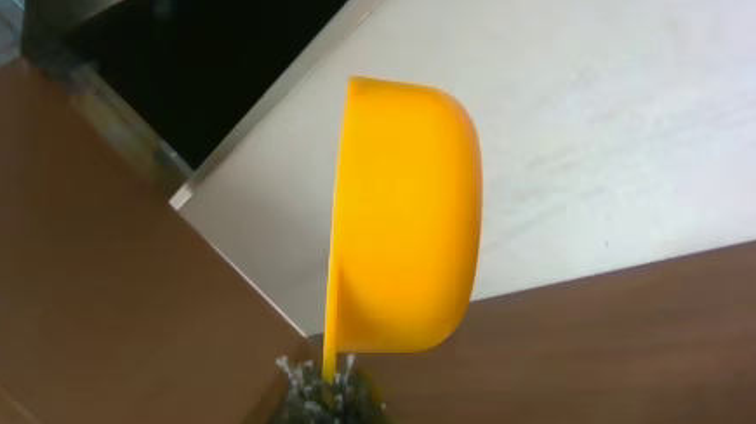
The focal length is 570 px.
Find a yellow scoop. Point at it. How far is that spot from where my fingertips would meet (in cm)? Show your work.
Where the fingertips would meet: pixel (338, 392), depth ≈ 9.5 cm
Yellow scoop: pixel (407, 202), depth ≈ 10.4 cm
Forward = object depth - fingertip depth = 10.4 - 9.5 = 0.9 cm
Right of the fingertips ≈ 1.3 cm
Down from the fingertips ≈ -3.2 cm
Total distance = √(forward² + right² + down²) = √(0.9² + 1.3² + (-3.2)²) = 3.6 cm
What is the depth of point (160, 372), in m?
0.965
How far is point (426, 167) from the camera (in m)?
0.107
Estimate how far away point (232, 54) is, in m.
1.042
